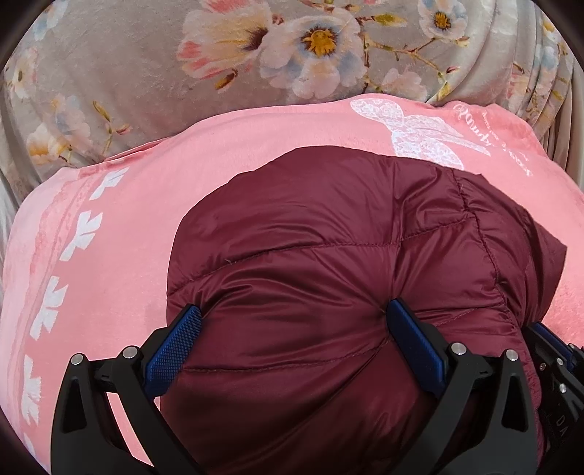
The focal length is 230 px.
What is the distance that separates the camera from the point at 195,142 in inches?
13.44

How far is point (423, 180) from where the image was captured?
11.5 cm

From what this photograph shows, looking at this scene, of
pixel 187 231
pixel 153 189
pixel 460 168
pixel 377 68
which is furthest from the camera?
pixel 377 68

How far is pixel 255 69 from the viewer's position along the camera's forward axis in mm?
337

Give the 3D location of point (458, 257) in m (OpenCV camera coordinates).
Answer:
(0.089, 0.011, 0.096)

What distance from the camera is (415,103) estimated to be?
40.1 centimetres

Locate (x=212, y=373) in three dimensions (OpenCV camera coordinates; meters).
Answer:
(-0.036, 0.062, 0.084)

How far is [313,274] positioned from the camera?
99 millimetres

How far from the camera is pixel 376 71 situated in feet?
1.193

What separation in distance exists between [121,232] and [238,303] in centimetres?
27.6

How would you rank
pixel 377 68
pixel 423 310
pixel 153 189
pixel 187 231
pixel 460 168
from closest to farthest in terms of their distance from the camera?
pixel 423 310 → pixel 187 231 → pixel 460 168 → pixel 153 189 → pixel 377 68

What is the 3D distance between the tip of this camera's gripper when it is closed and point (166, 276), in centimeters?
14.0

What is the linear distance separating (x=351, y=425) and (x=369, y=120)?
1.404 ft

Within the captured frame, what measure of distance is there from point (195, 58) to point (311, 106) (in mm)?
253

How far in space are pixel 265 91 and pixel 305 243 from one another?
0.416m

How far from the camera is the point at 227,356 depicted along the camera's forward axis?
0.288 feet

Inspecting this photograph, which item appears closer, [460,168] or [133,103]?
[460,168]

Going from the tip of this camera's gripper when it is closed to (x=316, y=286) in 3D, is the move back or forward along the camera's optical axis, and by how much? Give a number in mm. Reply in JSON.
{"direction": "back", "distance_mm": 32}

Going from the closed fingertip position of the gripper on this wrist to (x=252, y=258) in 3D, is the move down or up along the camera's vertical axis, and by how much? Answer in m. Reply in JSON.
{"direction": "up", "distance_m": 0.025}

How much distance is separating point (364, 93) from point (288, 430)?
56.3 cm

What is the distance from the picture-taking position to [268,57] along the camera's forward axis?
320 mm

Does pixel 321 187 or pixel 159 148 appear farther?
pixel 159 148

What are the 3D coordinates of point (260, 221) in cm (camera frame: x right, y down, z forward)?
(-1.6, -0.8, 10.9)

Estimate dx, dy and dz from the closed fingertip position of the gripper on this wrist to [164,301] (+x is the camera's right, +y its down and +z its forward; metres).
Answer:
(-0.117, 0.024, 0.045)

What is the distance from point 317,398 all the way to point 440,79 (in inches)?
25.02

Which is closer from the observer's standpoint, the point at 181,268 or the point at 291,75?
the point at 181,268

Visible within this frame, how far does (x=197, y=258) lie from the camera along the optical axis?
0.113 metres
